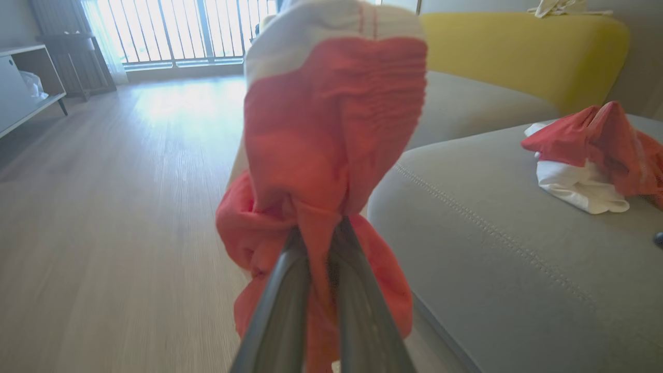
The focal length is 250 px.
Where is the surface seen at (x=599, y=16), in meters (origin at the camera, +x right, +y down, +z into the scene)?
(1.026, -0.619, 0.880)

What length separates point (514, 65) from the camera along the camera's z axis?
108.1 centimetres

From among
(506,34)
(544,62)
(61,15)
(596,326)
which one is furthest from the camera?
(61,15)

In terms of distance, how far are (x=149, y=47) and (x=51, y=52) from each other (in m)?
0.974

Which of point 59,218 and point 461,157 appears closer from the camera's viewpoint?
point 461,157

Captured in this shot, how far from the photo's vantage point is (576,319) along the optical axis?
10.68 inches

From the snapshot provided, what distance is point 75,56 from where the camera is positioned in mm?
2046

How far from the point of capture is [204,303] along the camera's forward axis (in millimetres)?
616

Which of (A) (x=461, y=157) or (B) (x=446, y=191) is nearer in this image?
(B) (x=446, y=191)

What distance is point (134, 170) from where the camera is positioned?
115.2 centimetres

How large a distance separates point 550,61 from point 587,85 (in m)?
0.163

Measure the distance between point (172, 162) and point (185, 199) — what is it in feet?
1.155

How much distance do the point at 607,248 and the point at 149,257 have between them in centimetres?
99.5

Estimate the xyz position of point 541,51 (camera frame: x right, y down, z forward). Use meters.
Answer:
(0.865, -0.521, 0.988)

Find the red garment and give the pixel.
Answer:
(321, 130)

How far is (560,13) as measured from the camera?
3.174 feet

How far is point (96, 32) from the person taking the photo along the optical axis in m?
2.221

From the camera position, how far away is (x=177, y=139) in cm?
144.7
